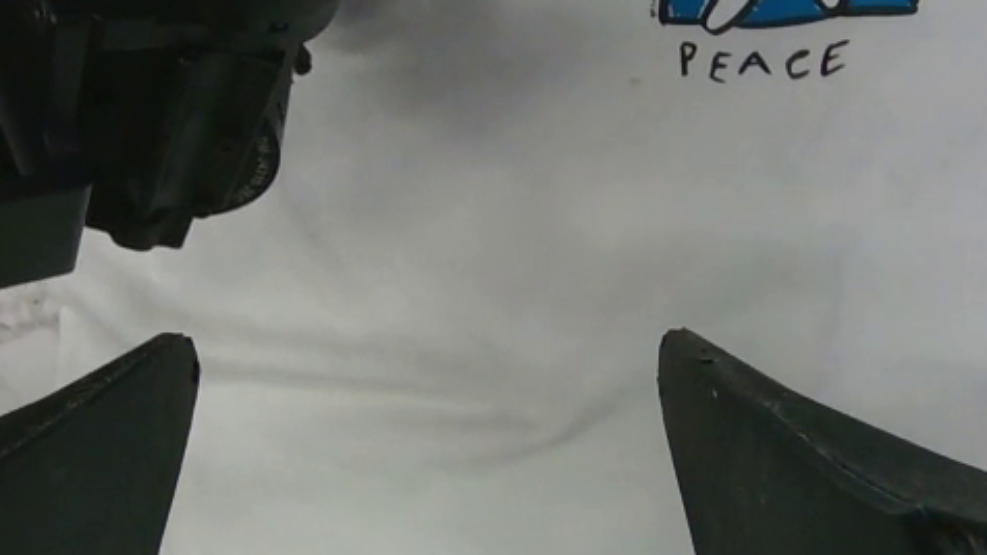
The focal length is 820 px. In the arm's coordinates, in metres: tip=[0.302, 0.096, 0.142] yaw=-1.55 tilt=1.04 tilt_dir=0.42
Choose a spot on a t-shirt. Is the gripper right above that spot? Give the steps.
T-shirt: at (734, 46)
Where the gripper would land: (658, 323)
Gap right in the picture ~ 0.026 m
Gap up in the picture ~ 0.082 m
Picture right, in the arm's axes = (cos(yaw), sin(yaw)) = (cos(-1.55), sin(-1.55)) = (0.021, -1.000)
Picture up, in the arm's axes = (-sin(yaw), cos(yaw)) = (1.000, 0.021)
Move = gap right * picture right + gap up * picture up = 0.026 * (0.021, -1.000) + 0.082 * (1.000, 0.021) = (0.083, -0.024) m
Target = tip + move = (0.302, 0.096) + (0.083, -0.024) = (0.385, 0.072) m
Length of the move = sqrt(0.083**2 + (-0.024)**2) = 0.086 m
Lined up (within 0.02 m)? 0.086 >= 0.02, so no
